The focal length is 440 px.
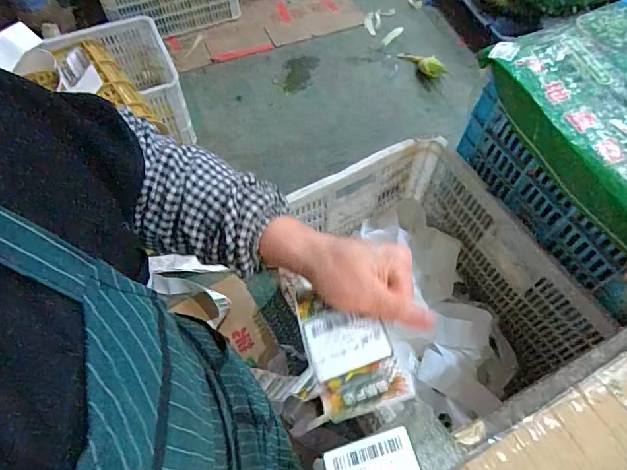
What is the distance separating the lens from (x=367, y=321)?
0.332 metres

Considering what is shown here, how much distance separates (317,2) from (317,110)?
66.7 centimetres

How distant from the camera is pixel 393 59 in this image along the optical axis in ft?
6.403

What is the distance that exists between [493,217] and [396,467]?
0.722 metres

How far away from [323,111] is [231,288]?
0.834 metres

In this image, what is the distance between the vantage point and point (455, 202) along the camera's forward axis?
0.981 m

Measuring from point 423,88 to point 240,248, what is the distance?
5.663ft

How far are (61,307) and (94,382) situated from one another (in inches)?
1.55

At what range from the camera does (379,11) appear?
2.033 m

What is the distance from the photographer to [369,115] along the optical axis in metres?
1.784

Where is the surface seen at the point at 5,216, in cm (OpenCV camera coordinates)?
(-14.5, -0.9, 20.9)

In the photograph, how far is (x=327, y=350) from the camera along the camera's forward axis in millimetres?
331

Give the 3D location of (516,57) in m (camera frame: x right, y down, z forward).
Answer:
(0.340, -0.298, 0.744)

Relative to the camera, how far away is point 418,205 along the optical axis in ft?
3.552

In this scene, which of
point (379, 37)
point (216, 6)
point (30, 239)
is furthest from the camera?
point (379, 37)

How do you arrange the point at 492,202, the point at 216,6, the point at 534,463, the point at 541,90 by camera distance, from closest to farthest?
the point at 534,463 < the point at 541,90 < the point at 492,202 < the point at 216,6

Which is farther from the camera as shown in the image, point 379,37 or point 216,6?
point 379,37

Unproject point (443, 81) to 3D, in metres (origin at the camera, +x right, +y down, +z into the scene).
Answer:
(0.542, -0.638, 1.847)

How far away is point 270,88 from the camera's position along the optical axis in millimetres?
1834

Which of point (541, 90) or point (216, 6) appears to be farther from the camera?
point (216, 6)

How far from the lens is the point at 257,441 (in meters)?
0.471

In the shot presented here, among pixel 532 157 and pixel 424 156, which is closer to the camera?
pixel 532 157

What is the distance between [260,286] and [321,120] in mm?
714
